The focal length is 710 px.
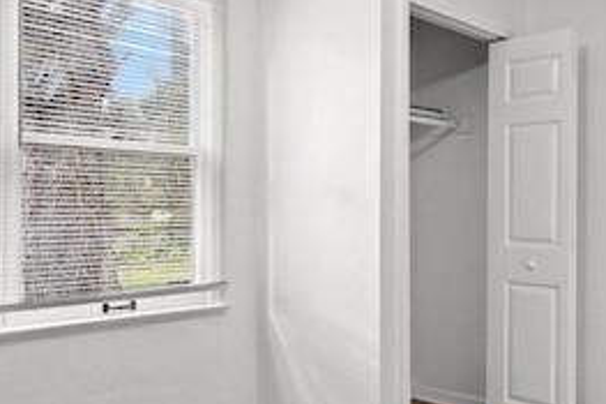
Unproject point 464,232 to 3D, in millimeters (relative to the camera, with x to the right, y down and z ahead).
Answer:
(984, 184, 4248)

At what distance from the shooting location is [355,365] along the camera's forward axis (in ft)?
9.92

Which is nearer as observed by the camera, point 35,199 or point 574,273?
point 35,199

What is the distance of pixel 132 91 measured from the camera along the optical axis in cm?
302

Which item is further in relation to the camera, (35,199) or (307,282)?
(307,282)

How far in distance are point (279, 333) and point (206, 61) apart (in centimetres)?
130

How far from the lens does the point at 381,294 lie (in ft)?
9.66

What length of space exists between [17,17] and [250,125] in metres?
1.14

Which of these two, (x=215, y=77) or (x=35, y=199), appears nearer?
(x=35, y=199)

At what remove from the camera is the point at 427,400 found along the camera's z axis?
4.38 metres

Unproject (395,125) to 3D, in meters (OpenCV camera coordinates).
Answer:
(0.40, -0.32, 3.01)

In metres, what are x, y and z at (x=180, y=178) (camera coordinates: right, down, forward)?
(-0.53, -0.10, 3.20)

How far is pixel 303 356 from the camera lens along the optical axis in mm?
3244

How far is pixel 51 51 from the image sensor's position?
279cm

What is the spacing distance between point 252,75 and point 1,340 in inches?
64.5

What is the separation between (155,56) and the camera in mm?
3109

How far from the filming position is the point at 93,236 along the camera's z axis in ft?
9.48

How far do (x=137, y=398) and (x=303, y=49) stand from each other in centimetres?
168

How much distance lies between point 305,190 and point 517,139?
3.84ft

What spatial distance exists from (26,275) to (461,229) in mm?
2534

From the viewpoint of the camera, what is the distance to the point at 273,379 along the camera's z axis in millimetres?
3373
